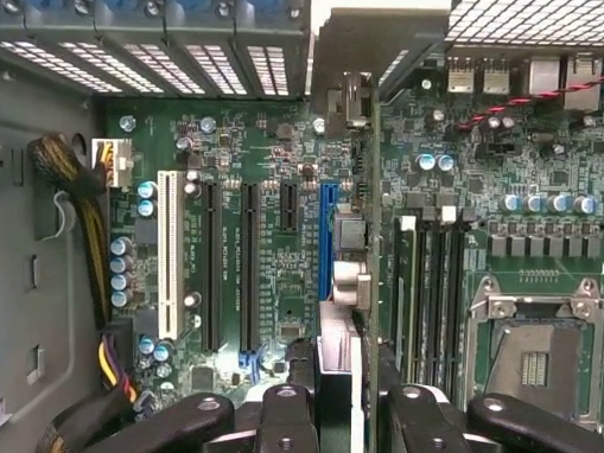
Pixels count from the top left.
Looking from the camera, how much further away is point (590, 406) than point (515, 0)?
9.7 centimetres
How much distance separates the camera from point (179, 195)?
23.8 centimetres
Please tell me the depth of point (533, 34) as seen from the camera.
19.2 centimetres
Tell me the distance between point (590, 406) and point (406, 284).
12.7 centimetres
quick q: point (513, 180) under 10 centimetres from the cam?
no
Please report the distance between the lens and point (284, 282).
25.1 centimetres
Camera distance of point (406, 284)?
24.7 centimetres
